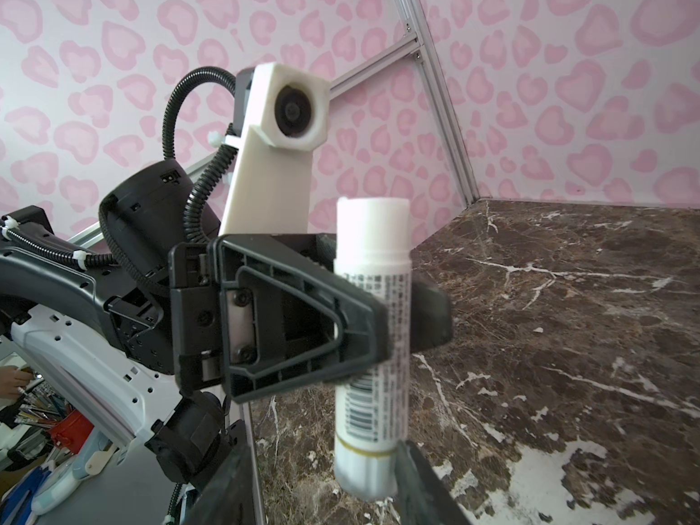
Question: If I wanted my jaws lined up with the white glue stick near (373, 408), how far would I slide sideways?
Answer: 0.7 in right

